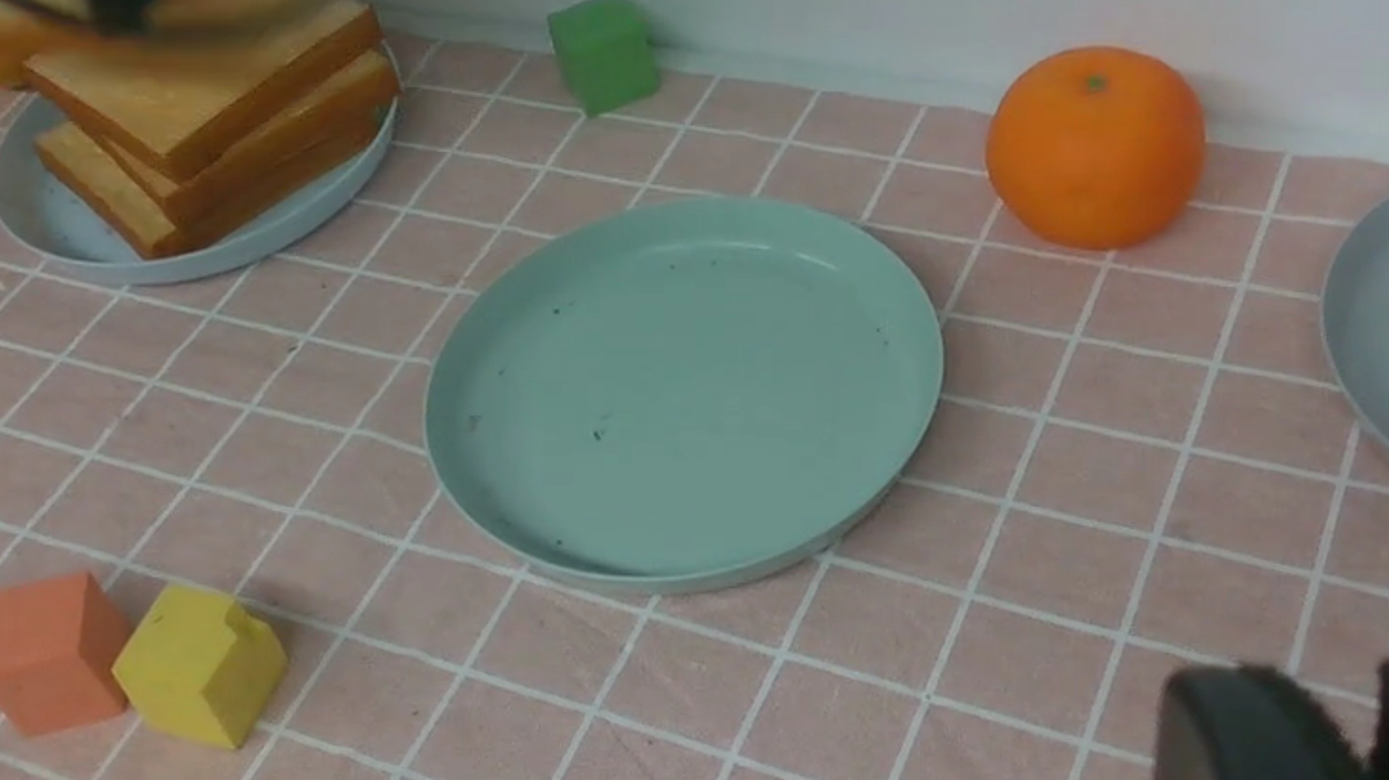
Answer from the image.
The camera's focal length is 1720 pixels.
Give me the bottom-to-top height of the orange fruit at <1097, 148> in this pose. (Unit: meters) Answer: 0.059
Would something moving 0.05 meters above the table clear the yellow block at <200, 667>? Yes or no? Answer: Yes
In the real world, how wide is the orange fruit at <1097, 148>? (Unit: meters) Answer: 0.076
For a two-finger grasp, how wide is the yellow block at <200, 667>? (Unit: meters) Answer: 0.048
